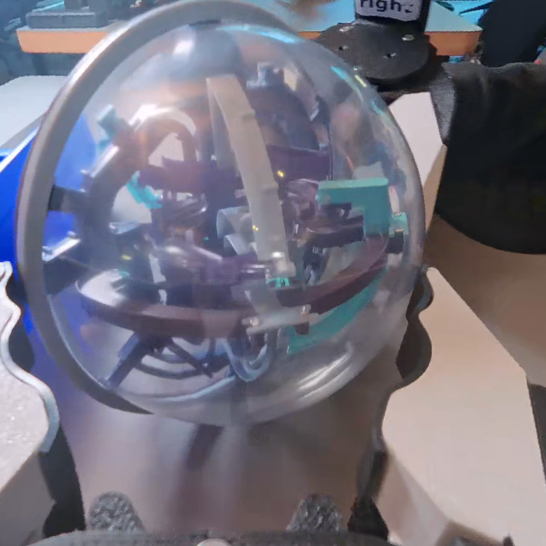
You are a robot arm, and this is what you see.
Camera distance of the point at <31, 302>? (in inches) Use a full sentence.
Answer:
The point at <31, 302> appears at a camera distance of 4.2 inches.
Of the point at <21, 465> and the point at <526, 95>, which one is farther from the camera? Use a full sentence.
Answer:
Between the point at <526, 95> and the point at <21, 465>, the greater distance from the camera belongs to the point at <526, 95>.
Find out if the point at <223, 522> is farther than 14 inches from the camera
Reply YES or NO.
Answer:
NO
Give the range difference of the point at <308, 101> relative to the point at <500, 358>. (in inches) Use a full sentence.
Answer:
The distance from the camera to the point at <308, 101> minus the distance to the point at <500, 358> comes out to 1.2 inches.
